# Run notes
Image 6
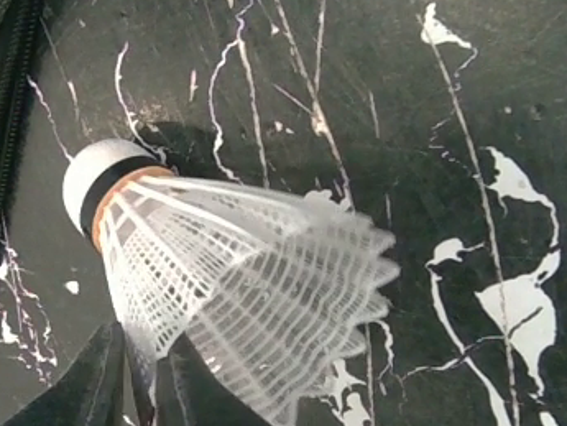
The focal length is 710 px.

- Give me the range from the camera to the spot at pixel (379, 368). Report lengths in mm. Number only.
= 179
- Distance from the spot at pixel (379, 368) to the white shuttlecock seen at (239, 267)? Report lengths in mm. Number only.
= 58
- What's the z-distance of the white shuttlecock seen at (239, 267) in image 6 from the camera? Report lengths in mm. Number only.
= 139
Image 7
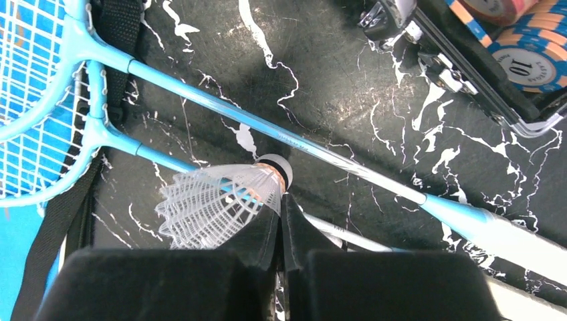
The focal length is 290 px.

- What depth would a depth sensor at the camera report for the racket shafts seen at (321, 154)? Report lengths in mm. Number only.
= 164
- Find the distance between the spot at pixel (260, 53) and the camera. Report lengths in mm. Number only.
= 166
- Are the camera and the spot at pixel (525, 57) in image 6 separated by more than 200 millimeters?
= no
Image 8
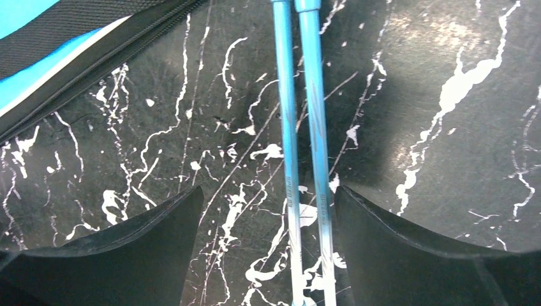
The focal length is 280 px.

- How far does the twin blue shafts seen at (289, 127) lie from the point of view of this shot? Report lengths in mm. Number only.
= 142
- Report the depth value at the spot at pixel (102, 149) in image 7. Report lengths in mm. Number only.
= 191
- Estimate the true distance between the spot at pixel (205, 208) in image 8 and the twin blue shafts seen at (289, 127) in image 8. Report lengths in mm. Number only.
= 96
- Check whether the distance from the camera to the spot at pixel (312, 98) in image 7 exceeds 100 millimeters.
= yes
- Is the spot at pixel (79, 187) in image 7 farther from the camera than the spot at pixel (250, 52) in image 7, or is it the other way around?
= spot at pixel (79, 187) in image 7
